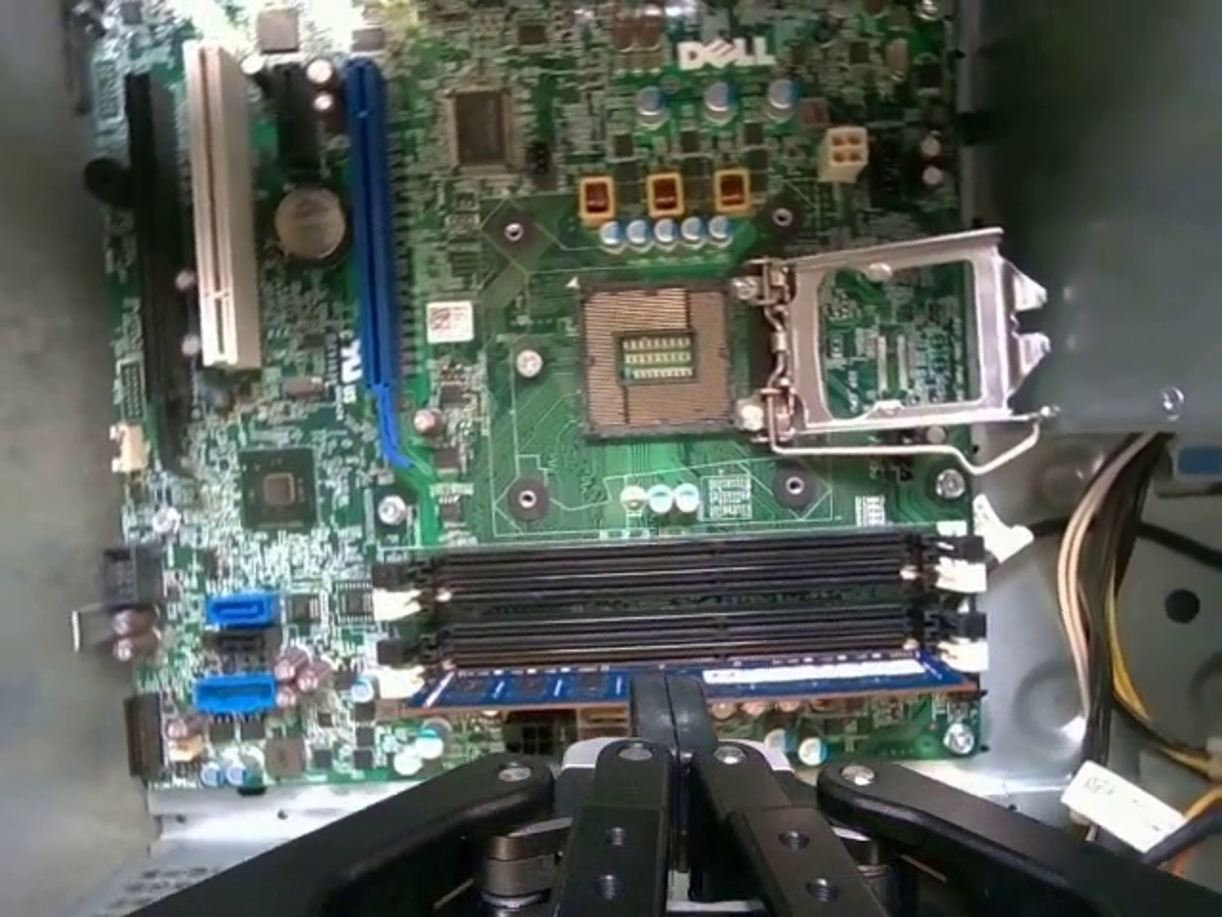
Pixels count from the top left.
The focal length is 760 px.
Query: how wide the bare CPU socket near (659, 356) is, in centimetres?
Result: 3.9 centimeters.
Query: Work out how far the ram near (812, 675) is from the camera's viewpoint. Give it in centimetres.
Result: 18.4 centimeters.
